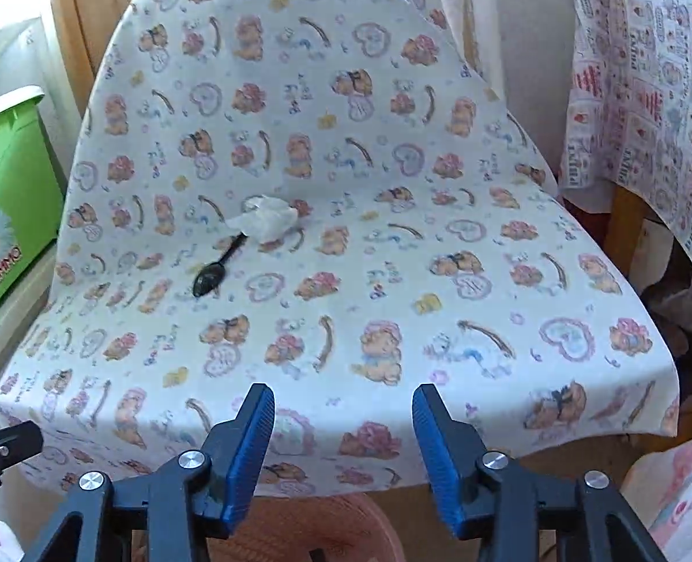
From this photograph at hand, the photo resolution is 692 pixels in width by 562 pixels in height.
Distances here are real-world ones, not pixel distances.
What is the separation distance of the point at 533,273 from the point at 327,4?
0.284 metres

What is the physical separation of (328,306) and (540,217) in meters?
0.201

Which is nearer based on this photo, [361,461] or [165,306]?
[361,461]

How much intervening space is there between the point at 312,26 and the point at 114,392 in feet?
1.120

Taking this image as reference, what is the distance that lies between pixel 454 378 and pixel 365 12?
0.303 m

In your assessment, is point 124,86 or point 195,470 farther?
point 124,86

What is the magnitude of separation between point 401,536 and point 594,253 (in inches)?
18.51

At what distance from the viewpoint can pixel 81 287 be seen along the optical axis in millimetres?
339

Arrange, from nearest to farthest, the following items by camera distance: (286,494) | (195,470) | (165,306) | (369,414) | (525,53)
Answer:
(195,470) < (369,414) < (286,494) < (165,306) < (525,53)

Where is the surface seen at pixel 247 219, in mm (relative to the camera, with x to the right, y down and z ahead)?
(-87, -55, 304)

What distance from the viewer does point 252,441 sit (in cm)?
8.5

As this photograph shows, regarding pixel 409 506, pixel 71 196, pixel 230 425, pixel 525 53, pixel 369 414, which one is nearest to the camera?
pixel 230 425

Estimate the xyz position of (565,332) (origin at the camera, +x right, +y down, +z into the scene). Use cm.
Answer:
(12.6, 2.8, 17.4)

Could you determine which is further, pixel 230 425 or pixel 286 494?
pixel 286 494

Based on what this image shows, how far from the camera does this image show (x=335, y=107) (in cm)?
31.4

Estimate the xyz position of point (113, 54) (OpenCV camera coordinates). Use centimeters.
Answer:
(-24.2, -24.3, 25.5)

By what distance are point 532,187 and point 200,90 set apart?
347mm

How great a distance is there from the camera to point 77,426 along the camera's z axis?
186 mm

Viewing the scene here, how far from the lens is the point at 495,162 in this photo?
35.0 cm

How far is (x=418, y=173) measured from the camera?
1.170 feet

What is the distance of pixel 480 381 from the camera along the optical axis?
16.4 cm

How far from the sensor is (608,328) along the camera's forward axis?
0.168 metres

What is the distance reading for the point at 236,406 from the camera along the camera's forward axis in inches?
7.05
